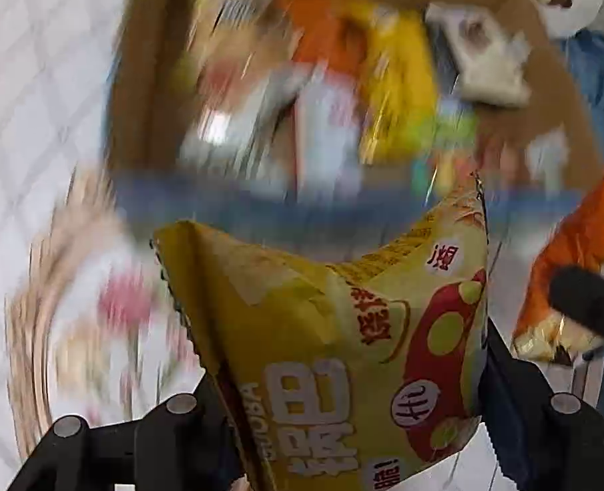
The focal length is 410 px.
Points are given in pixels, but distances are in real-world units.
Q1. how far pixel (284, 403) from pixel (370, 155)
A1. 24.1cm

Q2. Locate a yellow snack bag with one point. If something is missing from the image, reply None.
A2. (342, 365)

